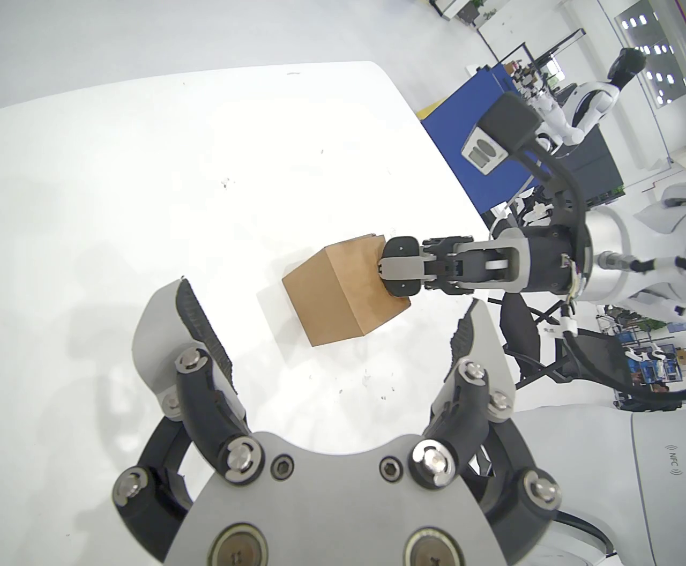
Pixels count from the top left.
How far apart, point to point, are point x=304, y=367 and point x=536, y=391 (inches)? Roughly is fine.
120 inches

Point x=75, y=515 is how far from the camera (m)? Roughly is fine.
0.13 meters

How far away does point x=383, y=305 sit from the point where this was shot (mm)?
233 millimeters

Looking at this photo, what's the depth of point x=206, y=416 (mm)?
64 millimeters

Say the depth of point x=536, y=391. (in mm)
2384 millimeters

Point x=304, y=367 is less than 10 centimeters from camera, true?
no

